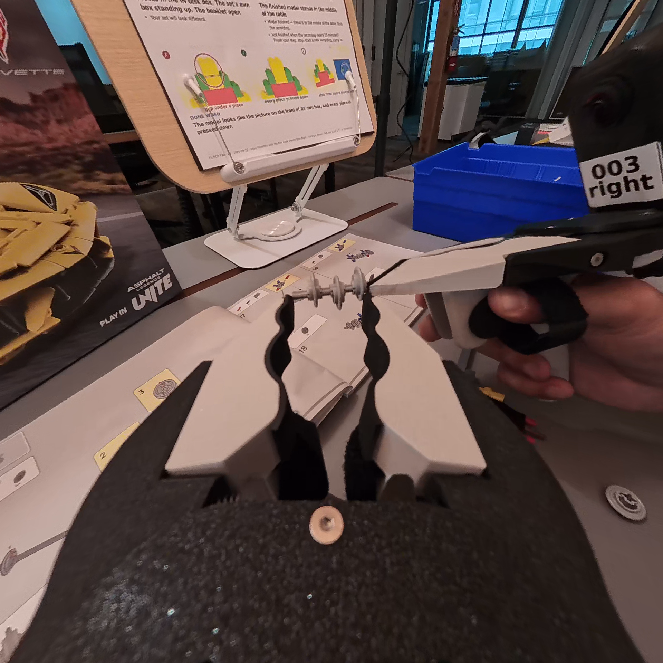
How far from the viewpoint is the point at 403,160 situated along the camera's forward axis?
12.327 ft

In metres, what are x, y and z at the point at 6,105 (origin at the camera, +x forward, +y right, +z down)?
(0.206, -0.241, -0.168)

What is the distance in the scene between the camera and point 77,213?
25.7cm

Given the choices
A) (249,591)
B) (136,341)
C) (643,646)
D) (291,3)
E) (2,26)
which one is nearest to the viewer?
(249,591)

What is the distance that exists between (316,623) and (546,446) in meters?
0.232

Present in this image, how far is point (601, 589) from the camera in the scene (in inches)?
1.80

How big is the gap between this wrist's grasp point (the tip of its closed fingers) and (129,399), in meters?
0.213

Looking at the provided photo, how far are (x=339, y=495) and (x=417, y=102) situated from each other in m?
6.393

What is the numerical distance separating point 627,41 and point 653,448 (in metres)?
0.246

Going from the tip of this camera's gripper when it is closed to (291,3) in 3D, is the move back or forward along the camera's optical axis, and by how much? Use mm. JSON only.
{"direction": "forward", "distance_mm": 187}

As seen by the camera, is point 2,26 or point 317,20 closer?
point 2,26

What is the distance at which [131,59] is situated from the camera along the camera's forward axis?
0.262 meters

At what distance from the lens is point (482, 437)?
0.228 ft

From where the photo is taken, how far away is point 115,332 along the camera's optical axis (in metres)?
0.313

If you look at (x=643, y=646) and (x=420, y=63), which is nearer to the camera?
(x=643, y=646)

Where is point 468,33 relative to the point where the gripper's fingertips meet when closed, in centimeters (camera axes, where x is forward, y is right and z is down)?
(470.9, 238.7, -519.1)

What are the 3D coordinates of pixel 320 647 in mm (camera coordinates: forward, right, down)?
(38, -1, 43)

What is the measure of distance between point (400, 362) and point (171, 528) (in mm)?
73

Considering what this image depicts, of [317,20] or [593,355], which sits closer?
[593,355]

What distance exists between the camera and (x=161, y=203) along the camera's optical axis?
273.3 cm

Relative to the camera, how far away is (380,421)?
7.3cm

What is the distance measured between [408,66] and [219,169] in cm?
614.1

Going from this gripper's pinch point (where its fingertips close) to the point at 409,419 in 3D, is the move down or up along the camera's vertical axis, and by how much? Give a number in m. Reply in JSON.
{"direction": "down", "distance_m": 0.038}

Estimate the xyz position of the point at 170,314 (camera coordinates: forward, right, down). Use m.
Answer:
(0.343, -0.199, -0.022)

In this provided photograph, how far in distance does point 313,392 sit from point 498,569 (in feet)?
0.610

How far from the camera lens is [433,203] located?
0.437 metres

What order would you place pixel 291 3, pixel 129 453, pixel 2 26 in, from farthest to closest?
1. pixel 291 3
2. pixel 2 26
3. pixel 129 453
